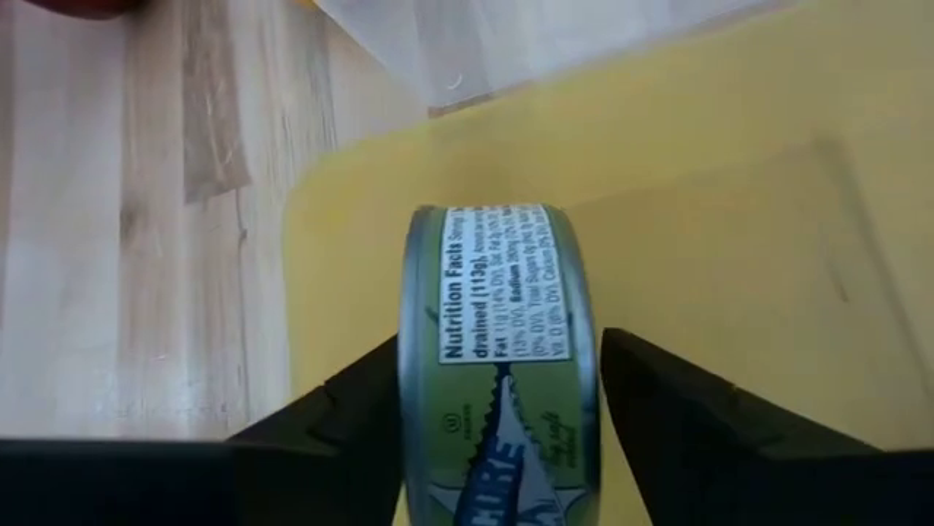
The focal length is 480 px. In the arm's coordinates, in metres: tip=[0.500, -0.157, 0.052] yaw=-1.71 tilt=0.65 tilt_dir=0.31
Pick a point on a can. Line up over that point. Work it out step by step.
Can: pixel (498, 348)
Going straight down, the gripper lands at: (513, 346)
Offset right in the picture ≈ 0.004 m
Offset up in the picture ≈ -0.002 m
Picture right, in the arm's axes = (cos(yaw), sin(yaw)) = (cos(-1.71), sin(-1.71)) = (-0.139, -0.990)
Picture up, in the arm's axes = (-sin(yaw), cos(yaw)) = (0.990, -0.139)
Move = offset right × picture right + offset up × picture up = 0.004 × (-0.139, -0.990) + (-0.002) × (0.990, -0.139) = (-0.003, -0.004) m
Target = tip + move = (0.500, -0.157) + (-0.003, -0.004) = (0.497, -0.161) m
Length of the move = √((-0.003)² + (-0.004)²) = 0.005 m
Lined up already (within 0.02 m)? 0.005 < 0.02, so yes
